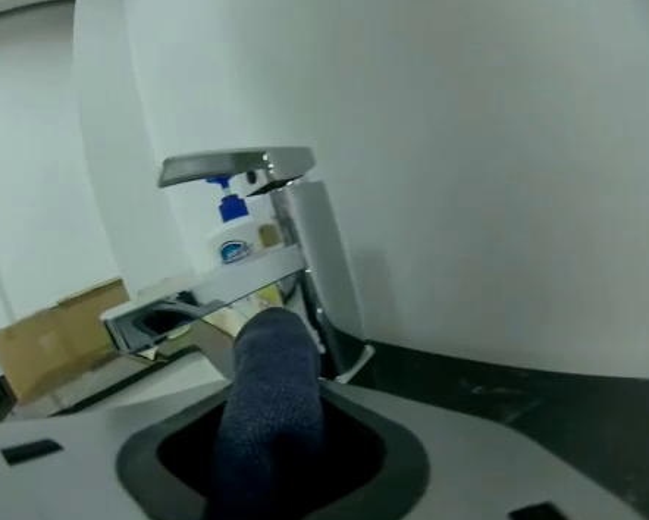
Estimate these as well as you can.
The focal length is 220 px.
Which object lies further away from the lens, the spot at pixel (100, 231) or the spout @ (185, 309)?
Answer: It's the spot at pixel (100, 231).
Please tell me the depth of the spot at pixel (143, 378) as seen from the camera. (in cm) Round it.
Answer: Roughly 22 centimetres from the viewpoint.
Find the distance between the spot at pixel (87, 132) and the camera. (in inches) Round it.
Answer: 14 inches or so.
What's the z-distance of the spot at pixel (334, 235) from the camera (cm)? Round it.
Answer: About 16 centimetres.
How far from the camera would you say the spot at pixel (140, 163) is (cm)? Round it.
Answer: Roughly 47 centimetres.
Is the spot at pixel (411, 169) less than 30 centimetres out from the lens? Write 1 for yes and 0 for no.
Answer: 1
